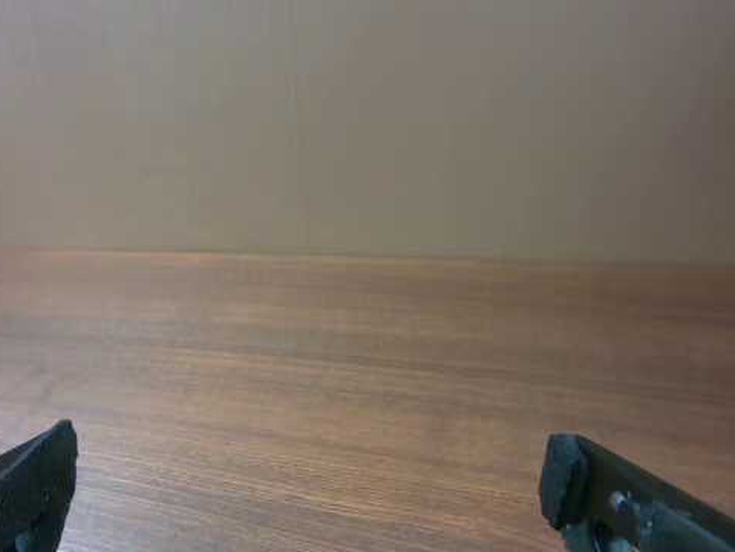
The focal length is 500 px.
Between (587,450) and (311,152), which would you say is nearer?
(587,450)

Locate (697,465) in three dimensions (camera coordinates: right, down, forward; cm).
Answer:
(20.5, 11.8, 33.1)

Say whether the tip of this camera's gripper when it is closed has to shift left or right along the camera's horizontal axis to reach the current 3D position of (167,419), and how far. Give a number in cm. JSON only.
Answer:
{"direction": "left", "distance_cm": 14.8}

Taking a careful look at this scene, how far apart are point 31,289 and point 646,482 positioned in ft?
2.352

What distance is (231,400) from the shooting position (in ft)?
1.305

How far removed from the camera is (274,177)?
0.628m

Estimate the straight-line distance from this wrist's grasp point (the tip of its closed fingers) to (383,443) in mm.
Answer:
271

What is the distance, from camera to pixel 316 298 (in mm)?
550

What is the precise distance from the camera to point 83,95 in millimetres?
622

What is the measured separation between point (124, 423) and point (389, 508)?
21.8cm

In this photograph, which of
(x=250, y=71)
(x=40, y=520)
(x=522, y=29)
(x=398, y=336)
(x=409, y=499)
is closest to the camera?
(x=40, y=520)

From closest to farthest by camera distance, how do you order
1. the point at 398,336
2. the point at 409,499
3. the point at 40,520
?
the point at 40,520 → the point at 409,499 → the point at 398,336

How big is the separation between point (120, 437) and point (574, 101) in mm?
533

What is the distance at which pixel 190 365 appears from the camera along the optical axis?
0.442 meters

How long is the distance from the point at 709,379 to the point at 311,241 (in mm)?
439

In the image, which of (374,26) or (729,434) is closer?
(729,434)

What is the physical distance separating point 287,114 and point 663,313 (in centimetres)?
44.9

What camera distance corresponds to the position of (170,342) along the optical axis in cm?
47.8

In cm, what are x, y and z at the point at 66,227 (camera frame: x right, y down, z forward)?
(-46.6, -7.5, 72.2)

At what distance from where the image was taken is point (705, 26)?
491 millimetres

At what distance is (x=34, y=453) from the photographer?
2.98 inches

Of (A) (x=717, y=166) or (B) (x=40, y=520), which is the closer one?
(B) (x=40, y=520)

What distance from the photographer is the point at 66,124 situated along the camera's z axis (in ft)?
2.117

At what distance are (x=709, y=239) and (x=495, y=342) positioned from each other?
29.9 centimetres

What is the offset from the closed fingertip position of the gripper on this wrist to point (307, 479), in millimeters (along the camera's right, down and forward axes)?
(-30, 99, 230)

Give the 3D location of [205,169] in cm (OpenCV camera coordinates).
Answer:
(-21.5, -14.1, 63.9)

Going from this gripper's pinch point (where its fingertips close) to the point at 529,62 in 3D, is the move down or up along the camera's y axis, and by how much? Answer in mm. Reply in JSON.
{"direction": "up", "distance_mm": 253}
